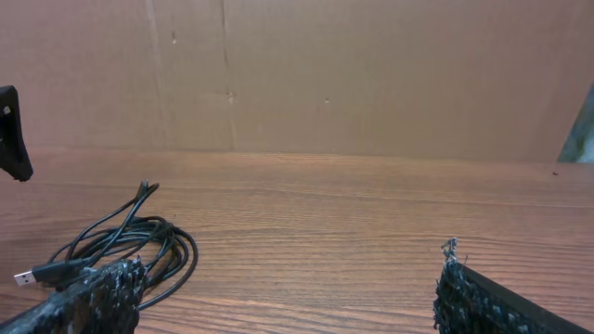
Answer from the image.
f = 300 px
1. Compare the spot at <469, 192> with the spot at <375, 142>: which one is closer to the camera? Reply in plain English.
The spot at <469, 192>.
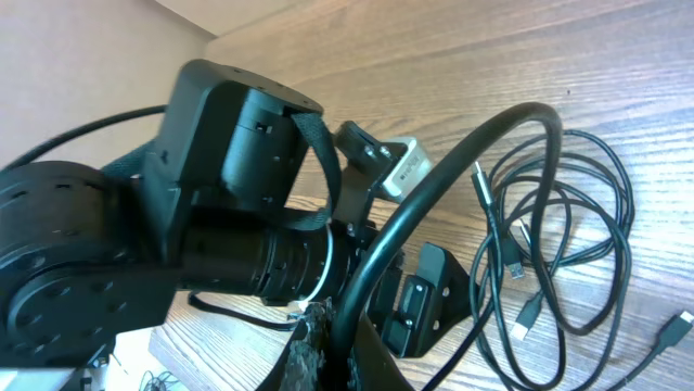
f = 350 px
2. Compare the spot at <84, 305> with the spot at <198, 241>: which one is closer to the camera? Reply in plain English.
The spot at <84, 305>.
